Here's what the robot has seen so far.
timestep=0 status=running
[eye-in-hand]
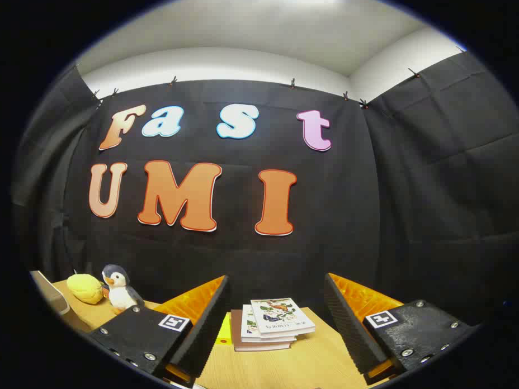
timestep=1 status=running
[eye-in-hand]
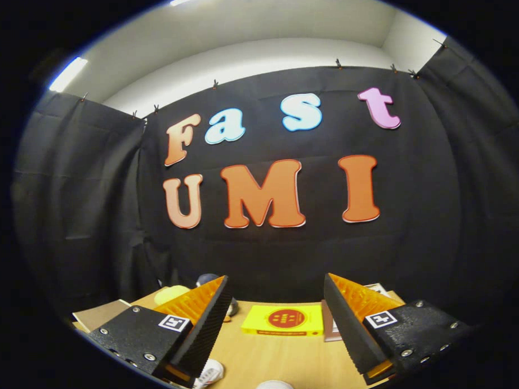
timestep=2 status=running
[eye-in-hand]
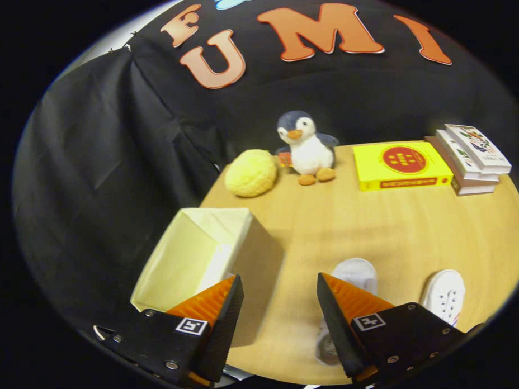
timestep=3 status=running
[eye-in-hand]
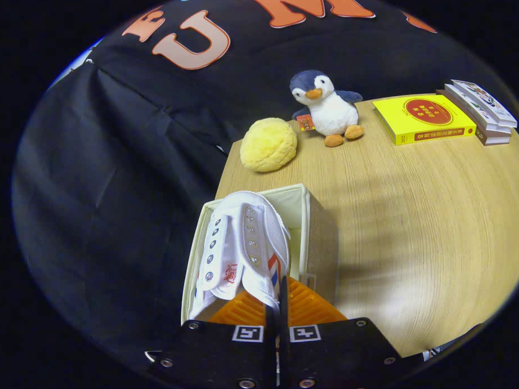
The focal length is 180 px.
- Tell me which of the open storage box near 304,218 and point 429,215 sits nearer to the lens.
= open storage box near 304,218
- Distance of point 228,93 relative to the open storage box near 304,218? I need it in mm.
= 742
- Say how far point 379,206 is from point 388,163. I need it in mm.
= 115
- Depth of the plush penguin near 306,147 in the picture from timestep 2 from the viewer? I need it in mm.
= 452
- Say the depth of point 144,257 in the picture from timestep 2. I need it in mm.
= 764
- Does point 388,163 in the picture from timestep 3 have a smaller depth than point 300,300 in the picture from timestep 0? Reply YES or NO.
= YES
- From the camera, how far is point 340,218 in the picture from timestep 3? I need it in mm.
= 324
